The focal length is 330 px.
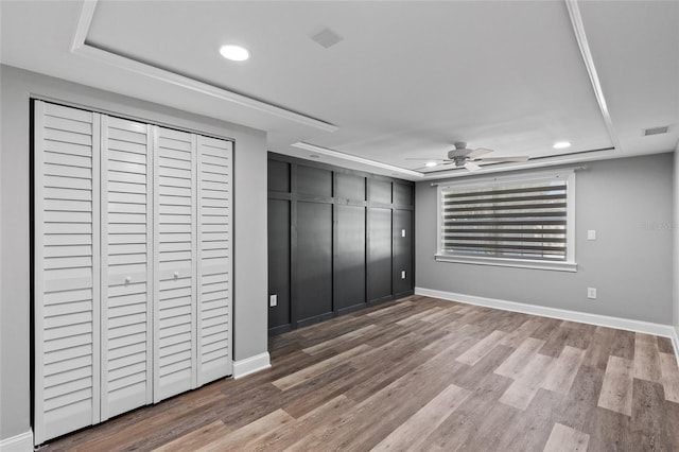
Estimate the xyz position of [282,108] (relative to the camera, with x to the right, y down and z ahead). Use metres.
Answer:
(-0.46, -0.95, 2.63)

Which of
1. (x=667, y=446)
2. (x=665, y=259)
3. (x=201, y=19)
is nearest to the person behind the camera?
(x=201, y=19)

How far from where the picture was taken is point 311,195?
4.41 meters

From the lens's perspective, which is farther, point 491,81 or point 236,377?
point 236,377

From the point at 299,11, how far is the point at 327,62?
47cm

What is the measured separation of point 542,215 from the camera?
482 centimetres

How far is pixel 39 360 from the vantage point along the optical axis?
1.95 m

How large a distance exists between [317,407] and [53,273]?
1952 millimetres

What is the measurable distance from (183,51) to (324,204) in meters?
2.96

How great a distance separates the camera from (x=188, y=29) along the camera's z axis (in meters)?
1.56

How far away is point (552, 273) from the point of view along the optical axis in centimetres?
471

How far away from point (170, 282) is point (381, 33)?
88.3 inches

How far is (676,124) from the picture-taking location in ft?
9.25

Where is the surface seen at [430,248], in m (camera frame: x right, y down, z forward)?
(1.70, 0.43, 6.11)

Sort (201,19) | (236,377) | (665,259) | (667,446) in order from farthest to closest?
1. (665,259)
2. (236,377)
3. (667,446)
4. (201,19)

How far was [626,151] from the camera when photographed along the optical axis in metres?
3.80

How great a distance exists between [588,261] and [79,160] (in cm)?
563

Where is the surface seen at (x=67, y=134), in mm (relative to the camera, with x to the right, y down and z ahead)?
(-1712, -577, 2045)

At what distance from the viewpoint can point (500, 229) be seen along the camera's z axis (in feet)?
17.3

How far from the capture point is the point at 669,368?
3012 millimetres

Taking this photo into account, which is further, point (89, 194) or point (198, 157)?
point (198, 157)

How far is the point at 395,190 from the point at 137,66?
4549mm
